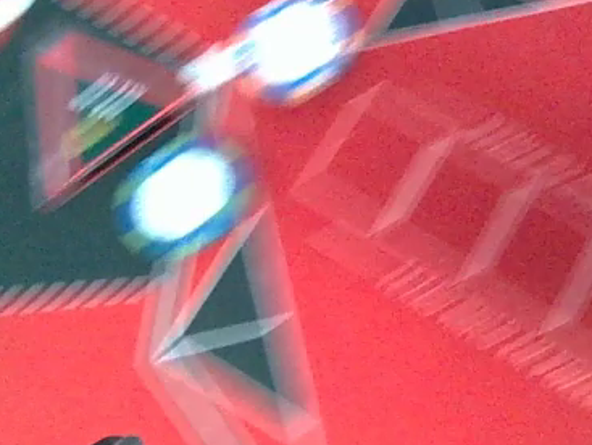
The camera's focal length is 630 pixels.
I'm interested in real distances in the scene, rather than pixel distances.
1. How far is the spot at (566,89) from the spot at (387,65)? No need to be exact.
0.07 m
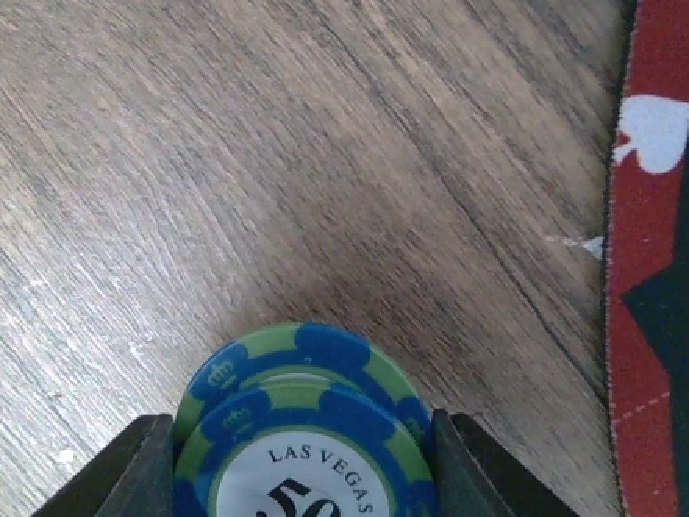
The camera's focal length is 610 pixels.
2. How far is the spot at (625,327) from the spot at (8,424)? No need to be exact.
0.12 m
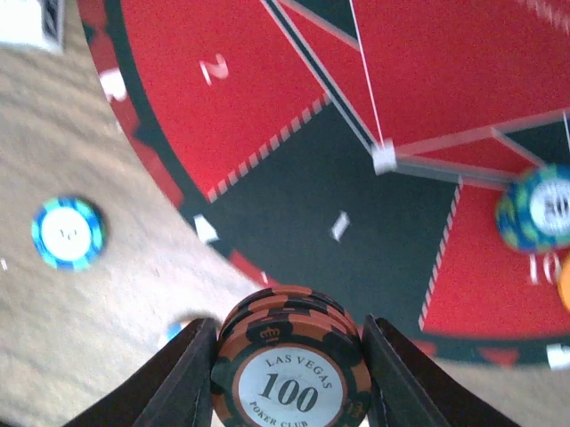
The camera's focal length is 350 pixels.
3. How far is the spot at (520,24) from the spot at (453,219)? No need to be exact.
0.11 m
